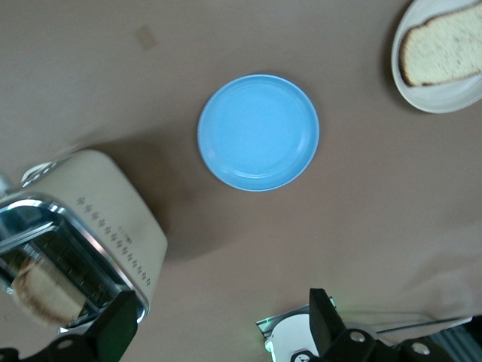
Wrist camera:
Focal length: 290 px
What is the position of the toaster relative to the gripper's fingertip point, as x, y, z in cm with camera axes x right, y down, z forward?
(-19.6, -1.7, 19.4)

